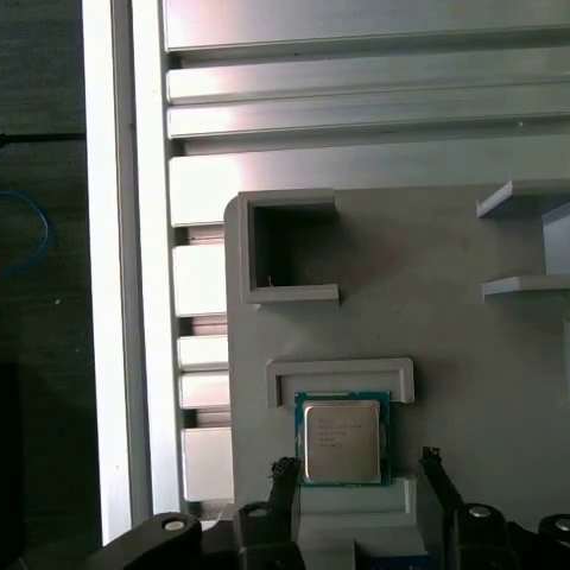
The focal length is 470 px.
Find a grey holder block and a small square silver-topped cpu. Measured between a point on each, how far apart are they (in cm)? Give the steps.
Grey holder block: at (568, 207), depth ≈ 17.6 cm
Small square silver-topped cpu: at (341, 428), depth ≈ 18.3 cm
Offset across the image ≈ 12.0 cm
Depth offset = 18.3 - 17.6 = 0.7 cm
Total distance = √(offset across the image² + depth offset²) = √(12.0² + 0.7²) = 12.0 cm
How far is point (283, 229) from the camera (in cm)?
19.8
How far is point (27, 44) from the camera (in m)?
1.116
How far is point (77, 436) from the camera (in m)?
1.059
